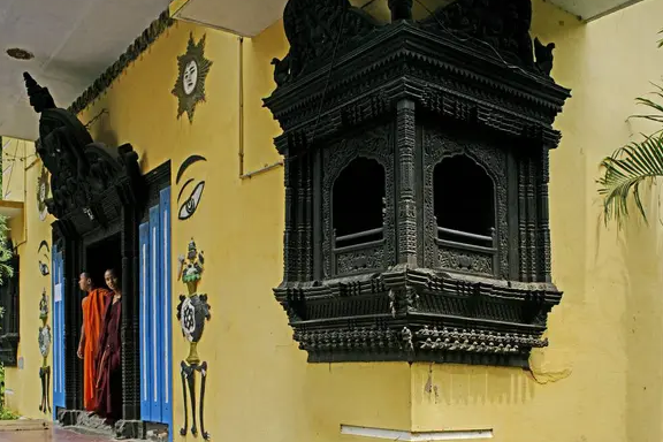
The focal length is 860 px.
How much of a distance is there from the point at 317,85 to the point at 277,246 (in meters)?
1.03

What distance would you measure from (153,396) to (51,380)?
3.09 meters

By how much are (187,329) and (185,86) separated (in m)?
1.69

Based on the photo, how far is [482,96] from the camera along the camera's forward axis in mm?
4011

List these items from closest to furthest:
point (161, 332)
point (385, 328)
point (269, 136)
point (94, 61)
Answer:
point (385, 328)
point (269, 136)
point (161, 332)
point (94, 61)

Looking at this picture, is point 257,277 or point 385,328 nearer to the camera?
point 385,328

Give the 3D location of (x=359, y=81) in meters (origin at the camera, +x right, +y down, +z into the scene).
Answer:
(0.13, -0.64, 3.91)

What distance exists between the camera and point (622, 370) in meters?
4.85

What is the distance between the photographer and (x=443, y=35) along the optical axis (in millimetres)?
3817

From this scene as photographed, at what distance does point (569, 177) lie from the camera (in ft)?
15.4

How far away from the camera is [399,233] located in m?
3.67

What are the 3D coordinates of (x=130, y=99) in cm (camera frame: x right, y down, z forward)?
(-164, -99, 698)

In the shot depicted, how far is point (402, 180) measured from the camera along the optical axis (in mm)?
3706

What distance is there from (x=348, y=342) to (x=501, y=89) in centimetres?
139

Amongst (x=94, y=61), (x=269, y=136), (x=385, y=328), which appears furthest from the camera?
(x=94, y=61)

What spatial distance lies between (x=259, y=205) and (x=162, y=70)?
77.2 inches

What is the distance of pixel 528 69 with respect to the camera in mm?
4187

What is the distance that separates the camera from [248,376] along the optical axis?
4.95 m

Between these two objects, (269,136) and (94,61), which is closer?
(269,136)

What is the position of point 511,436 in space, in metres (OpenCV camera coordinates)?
(0.86, 1.04, 4.10)

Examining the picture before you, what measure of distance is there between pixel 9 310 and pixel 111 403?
3845 millimetres

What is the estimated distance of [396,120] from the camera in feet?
12.4
